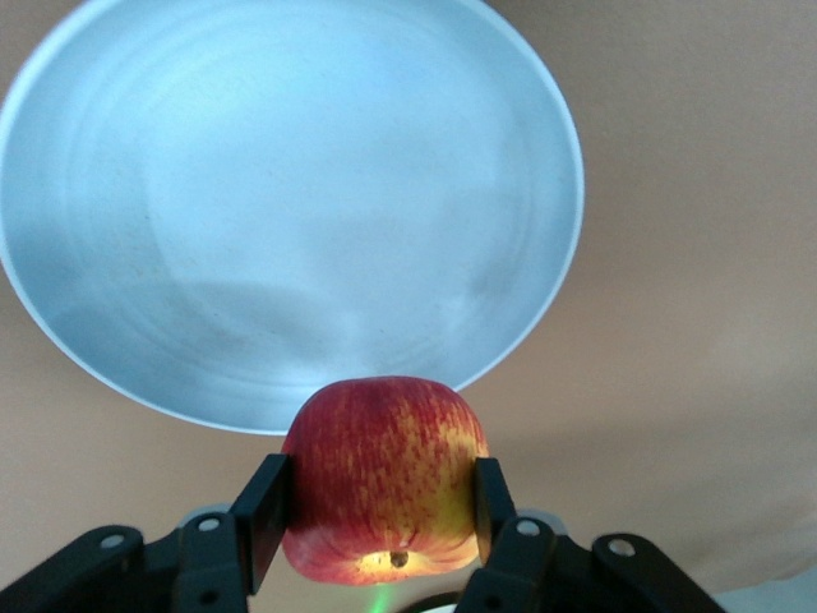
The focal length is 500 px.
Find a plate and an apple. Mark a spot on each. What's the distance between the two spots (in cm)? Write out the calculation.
Plate: pixel (268, 201), depth ≈ 18.0 cm
Apple: pixel (384, 450), depth ≈ 14.0 cm
Gap across the image ≈ 9.1 cm
Depth gap = 18.0 - 14.0 = 4.0 cm
Straight-line distance = sqrt(gap across the image^2 + depth gap^2) = sqrt(9.1^2 + 4.0^2) = 9.9 cm
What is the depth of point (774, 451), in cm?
45.3
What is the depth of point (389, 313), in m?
0.226
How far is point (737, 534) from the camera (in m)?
0.609
